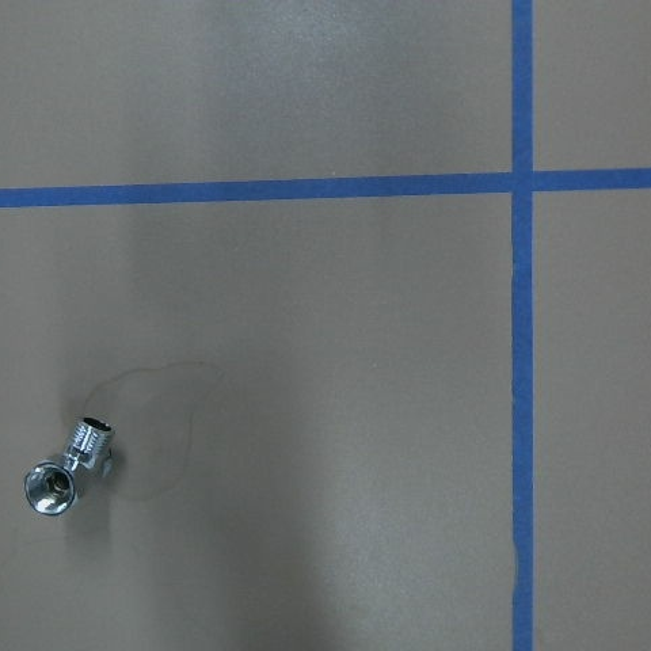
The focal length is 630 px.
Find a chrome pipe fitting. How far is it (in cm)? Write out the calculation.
Location: (53, 482)
Edge pixels: (33, 508), (112, 427)
Span in pixels = sqrt((112 - 33)^2 + (508 - 427)^2) = 113 px
True span: about 5.1 cm
Distance = focal length * true span / span in pixels = 630 * 5.1 / 113 = 28.4 cm
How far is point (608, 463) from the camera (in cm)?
31.4
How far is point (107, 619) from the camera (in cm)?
34.2
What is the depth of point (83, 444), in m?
0.30
